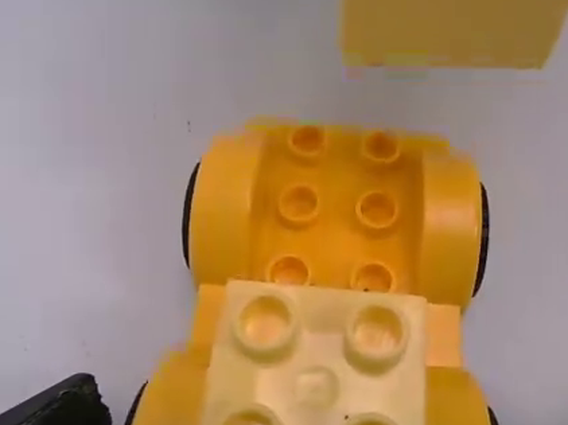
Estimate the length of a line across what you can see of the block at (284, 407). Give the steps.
Real size ~ 3.1 cm
Edges: (203, 407), (424, 407)
Size in the image = 424 - 203 = 221 px
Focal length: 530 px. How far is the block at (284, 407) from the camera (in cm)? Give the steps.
Distance = focal length * real size / size in the image = 530 * 3.1 / 221 = 7.4 cm
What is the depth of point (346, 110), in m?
0.152
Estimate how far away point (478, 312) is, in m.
0.123
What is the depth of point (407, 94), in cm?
15.6
